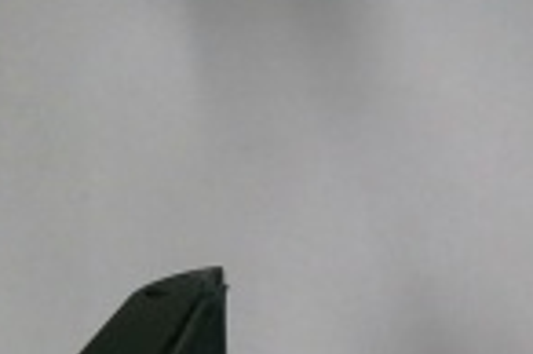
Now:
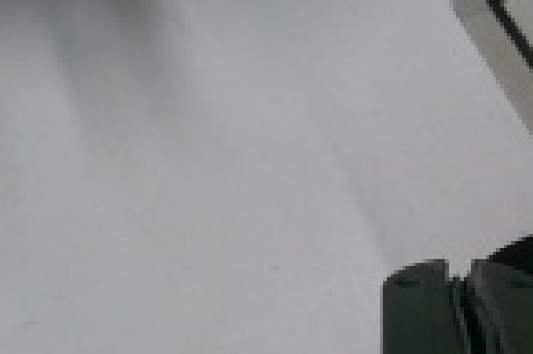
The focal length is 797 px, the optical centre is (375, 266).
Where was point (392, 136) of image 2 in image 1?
out of view
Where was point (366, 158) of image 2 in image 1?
out of view
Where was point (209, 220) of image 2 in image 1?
[397, 303]
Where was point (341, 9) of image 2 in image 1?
out of view
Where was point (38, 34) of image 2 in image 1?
out of view
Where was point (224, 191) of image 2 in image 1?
[427, 255]
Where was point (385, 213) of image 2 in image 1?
out of view
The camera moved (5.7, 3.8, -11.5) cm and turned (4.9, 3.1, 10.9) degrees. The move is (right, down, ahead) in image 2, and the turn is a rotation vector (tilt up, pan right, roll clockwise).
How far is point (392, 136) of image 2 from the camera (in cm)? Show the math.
In image 1: out of view, so can't triangulate
Depth by eye: about 28.2 cm
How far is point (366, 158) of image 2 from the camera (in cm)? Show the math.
In image 1: out of view, so can't triangulate
Depth by eye: about 28.0 cm
